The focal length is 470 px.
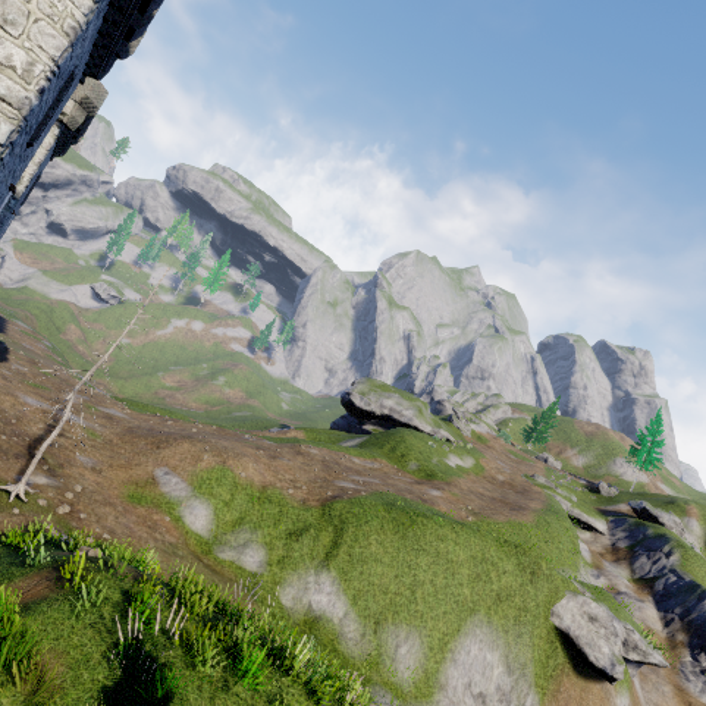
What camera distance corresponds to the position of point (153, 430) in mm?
26296

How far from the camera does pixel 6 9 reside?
29.2ft

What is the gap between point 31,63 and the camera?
30.6 ft

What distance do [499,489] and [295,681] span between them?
34368 millimetres

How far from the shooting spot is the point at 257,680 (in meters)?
8.49

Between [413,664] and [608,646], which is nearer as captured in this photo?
[413,664]

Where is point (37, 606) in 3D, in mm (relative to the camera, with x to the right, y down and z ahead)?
(-5618, 4506, 7897)

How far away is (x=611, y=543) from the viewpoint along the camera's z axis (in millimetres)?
44302

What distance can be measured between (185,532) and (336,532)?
711cm

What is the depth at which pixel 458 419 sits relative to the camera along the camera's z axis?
62223 mm

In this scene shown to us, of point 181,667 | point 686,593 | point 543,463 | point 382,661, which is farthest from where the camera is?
point 543,463

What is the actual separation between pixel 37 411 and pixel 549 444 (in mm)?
75825

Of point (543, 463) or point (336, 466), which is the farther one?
point (543, 463)

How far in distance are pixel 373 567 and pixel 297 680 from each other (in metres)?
13.1

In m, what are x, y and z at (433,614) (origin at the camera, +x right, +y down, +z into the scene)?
(3.37, 11.37, 21.20)

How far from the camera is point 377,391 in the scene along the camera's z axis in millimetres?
55498

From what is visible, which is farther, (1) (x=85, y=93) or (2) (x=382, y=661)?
(1) (x=85, y=93)

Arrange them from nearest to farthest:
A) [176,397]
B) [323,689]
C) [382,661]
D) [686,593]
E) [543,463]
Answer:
1. [323,689]
2. [382,661]
3. [686,593]
4. [543,463]
5. [176,397]

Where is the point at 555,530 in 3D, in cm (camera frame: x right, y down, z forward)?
(1327, 1184, 3323)

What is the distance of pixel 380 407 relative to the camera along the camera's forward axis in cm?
5311

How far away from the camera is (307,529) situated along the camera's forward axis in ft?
73.7

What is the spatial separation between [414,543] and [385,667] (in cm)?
529

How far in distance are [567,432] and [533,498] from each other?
46191mm
